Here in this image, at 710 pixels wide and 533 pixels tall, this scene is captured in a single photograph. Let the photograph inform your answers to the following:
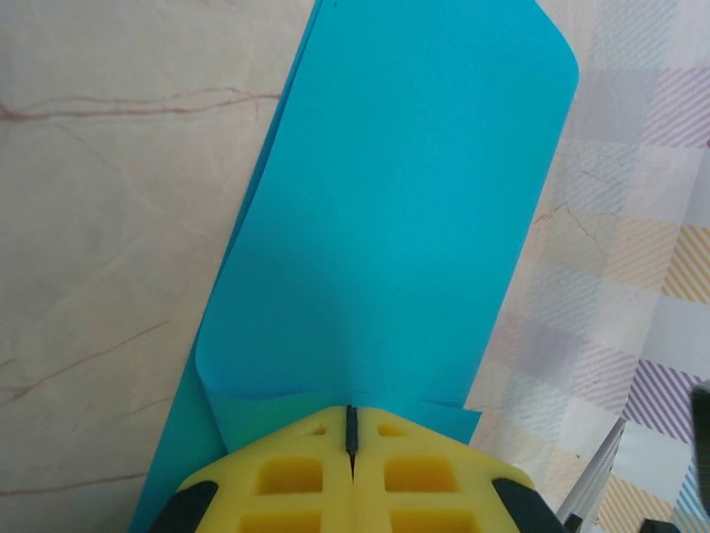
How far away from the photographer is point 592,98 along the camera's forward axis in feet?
0.519

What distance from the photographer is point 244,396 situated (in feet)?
0.235

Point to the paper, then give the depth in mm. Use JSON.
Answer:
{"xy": [399, 201], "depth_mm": 86}

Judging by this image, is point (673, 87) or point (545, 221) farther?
point (673, 87)

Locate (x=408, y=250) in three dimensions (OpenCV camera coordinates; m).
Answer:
(0.013, -0.004, 0.091)

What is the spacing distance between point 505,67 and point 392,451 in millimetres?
86

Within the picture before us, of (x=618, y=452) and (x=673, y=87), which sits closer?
(x=673, y=87)

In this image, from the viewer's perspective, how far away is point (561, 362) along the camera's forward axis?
0.228 metres

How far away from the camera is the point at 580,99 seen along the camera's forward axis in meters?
0.149

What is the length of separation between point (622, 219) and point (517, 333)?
13.6cm

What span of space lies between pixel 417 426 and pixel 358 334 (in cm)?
2.1

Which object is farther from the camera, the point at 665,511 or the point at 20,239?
the point at 665,511

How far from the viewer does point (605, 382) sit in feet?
1.170

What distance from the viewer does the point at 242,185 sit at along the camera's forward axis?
0.202ft

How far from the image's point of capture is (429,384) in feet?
0.368

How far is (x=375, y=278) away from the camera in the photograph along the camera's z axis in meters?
0.086

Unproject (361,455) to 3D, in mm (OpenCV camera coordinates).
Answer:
(2, 30, 69)

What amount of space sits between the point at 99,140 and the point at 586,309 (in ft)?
0.817
